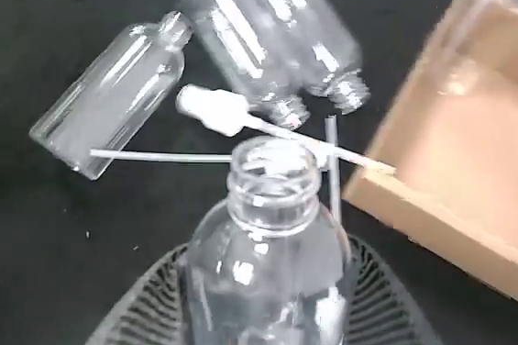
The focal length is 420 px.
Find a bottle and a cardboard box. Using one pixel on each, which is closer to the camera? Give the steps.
Bottle: pixel (105, 106), depth ≈ 24.0 cm
Cardboard box: pixel (480, 134), depth ≈ 28.5 cm
Comparison: 24.0 < 28.5
Closer: bottle
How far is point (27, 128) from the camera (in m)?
0.255
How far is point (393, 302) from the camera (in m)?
0.099
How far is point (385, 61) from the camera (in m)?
0.293
